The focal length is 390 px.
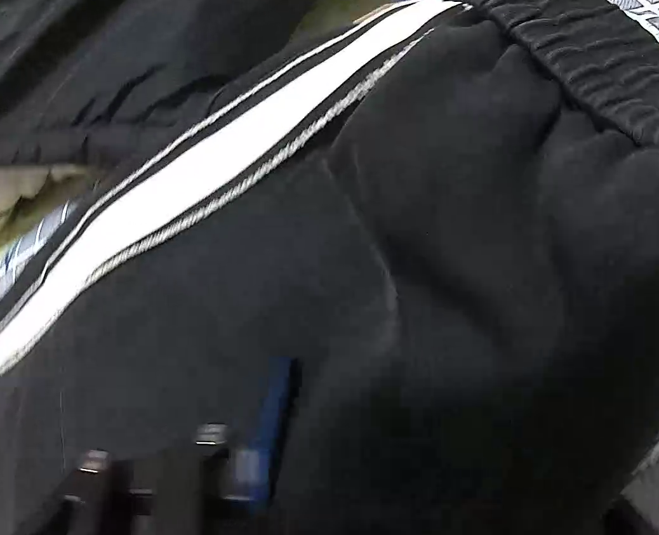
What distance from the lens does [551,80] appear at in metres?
0.111

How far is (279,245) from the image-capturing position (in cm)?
14.2

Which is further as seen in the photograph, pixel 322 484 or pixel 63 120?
pixel 63 120

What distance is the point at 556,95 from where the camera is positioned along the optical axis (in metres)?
0.109

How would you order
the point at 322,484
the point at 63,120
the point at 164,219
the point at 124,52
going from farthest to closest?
the point at 63,120, the point at 124,52, the point at 164,219, the point at 322,484

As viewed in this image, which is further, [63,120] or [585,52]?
[63,120]

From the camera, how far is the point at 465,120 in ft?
0.386

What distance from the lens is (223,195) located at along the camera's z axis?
0.521ft

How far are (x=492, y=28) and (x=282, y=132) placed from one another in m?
0.096

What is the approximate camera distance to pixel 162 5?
7.28 inches

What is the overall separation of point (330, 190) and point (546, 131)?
0.080m

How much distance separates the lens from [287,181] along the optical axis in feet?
0.498

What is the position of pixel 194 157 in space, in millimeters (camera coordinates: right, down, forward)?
(-64, -52, 174)

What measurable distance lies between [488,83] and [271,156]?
0.088 metres

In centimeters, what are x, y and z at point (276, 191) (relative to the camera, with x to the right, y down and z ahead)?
(-2.1, -3.0, 15.1)

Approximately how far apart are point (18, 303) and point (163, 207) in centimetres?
15.7

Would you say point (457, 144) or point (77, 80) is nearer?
point (457, 144)

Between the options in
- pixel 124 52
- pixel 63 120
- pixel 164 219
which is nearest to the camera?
pixel 164 219

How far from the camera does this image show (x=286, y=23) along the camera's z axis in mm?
225

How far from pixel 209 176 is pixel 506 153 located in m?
0.122

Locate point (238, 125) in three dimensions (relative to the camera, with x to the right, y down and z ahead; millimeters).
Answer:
(-42, -64, 167)

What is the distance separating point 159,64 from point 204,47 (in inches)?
1.15

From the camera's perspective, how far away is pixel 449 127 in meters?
0.120
